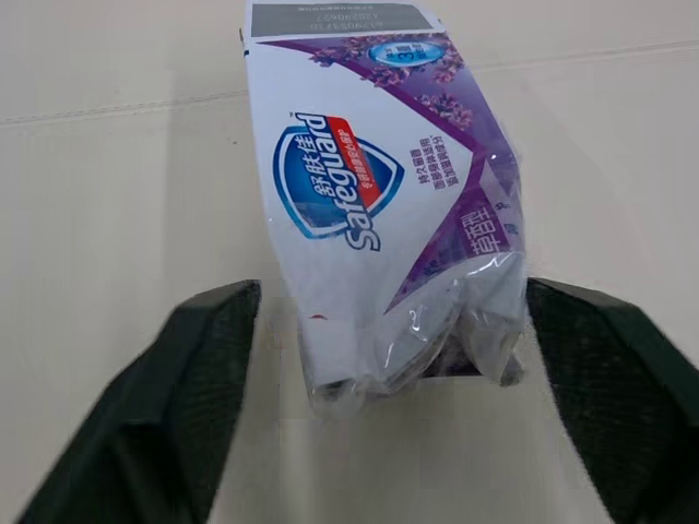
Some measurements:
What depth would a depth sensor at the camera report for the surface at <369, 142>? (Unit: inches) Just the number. 4.0
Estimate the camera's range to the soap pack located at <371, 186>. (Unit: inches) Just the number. 3.8
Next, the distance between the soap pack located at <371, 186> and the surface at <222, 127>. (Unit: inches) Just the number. 3.2
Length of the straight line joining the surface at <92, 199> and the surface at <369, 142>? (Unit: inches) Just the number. 4.0
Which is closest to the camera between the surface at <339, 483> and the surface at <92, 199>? surface at <339, 483>
